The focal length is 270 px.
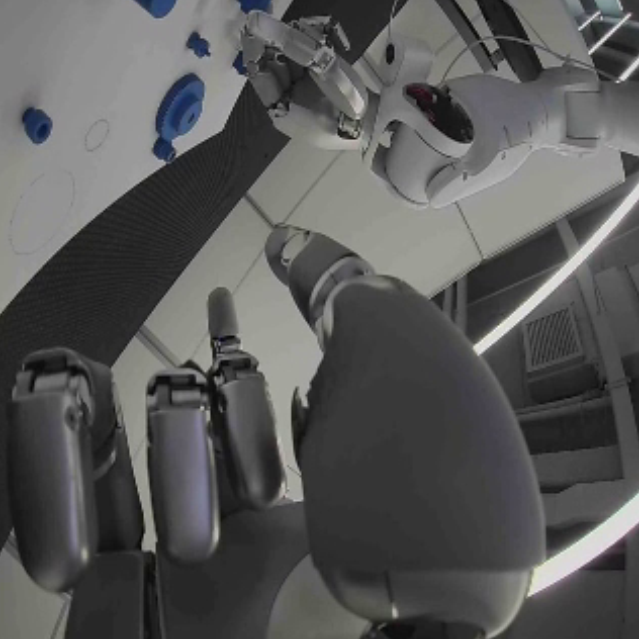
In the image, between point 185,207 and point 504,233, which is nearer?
point 185,207

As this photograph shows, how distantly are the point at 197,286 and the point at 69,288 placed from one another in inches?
38.67

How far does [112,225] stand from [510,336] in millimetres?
2976

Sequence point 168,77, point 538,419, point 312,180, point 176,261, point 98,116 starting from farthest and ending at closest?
point 538,419 → point 312,180 → point 176,261 → point 168,77 → point 98,116

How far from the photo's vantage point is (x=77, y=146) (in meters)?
0.137

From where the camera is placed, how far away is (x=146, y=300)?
0.660 meters

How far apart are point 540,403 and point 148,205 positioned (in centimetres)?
315.6

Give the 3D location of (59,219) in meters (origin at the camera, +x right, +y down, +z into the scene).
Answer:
(-0.216, -0.074, 0.160)

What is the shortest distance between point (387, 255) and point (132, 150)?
54.96 inches

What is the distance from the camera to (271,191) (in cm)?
136.1

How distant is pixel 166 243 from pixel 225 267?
720 mm

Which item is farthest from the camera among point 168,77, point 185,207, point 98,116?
point 185,207

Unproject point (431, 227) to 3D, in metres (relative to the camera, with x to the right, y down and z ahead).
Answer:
(0.625, -0.414, 1.435)

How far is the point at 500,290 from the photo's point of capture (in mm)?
3134

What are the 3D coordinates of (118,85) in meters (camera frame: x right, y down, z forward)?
(-0.143, -0.143, 0.140)

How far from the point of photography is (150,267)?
533mm

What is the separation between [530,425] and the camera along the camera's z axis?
2.106m

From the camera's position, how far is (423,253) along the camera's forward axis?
1472 millimetres

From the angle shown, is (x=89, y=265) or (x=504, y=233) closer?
(x=89, y=265)

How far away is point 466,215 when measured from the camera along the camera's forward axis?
1401 millimetres

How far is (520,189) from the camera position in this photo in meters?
1.295

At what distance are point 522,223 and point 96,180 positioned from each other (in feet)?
6.124

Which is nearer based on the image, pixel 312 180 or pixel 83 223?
pixel 83 223
